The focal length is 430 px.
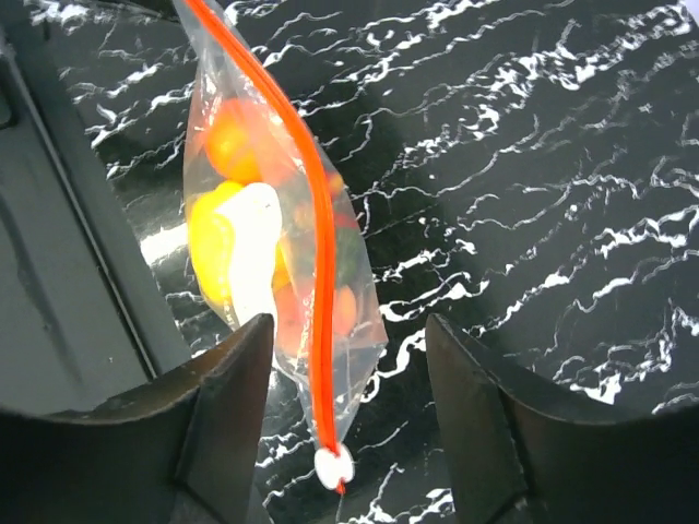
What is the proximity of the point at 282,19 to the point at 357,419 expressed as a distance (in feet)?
1.37

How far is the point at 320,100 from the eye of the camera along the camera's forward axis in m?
0.44

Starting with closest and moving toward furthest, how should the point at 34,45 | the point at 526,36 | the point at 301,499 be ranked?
the point at 301,499
the point at 34,45
the point at 526,36

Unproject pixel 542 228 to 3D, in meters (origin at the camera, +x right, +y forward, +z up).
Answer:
(0.201, 0.456, 0.041)

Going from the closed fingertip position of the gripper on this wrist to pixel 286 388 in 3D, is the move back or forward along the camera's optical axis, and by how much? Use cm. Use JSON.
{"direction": "forward", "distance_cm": 24.6}

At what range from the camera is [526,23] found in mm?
492

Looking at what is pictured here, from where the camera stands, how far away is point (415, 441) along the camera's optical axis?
1.326 ft

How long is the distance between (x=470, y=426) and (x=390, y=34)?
47.0cm

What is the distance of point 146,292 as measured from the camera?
39.2cm

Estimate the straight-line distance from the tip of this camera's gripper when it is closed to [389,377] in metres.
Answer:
0.28

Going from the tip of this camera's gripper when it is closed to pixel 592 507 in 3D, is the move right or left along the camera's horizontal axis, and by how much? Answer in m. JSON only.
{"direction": "right", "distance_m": 0.031}

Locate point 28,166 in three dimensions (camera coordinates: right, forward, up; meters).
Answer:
(-0.300, 0.391, 0.093)

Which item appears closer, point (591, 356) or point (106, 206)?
point (106, 206)

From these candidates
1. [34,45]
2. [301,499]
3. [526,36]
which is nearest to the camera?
[301,499]

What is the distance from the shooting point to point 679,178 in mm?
490

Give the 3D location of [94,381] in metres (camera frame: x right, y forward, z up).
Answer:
(-0.228, 0.371, -0.101)

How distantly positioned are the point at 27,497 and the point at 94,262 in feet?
1.32

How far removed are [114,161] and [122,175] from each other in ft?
0.05

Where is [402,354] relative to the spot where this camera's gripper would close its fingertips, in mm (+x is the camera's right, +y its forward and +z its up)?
(49, 265, -65)

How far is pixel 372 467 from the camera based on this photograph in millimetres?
395

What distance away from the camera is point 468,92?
1.534 ft

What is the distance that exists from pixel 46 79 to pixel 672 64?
2.274 feet

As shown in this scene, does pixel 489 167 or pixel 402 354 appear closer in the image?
pixel 402 354

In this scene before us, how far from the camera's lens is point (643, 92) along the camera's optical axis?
0.50 meters

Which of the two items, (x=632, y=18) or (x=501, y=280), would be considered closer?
(x=501, y=280)

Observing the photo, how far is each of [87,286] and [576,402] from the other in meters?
0.42

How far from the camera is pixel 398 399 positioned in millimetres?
408
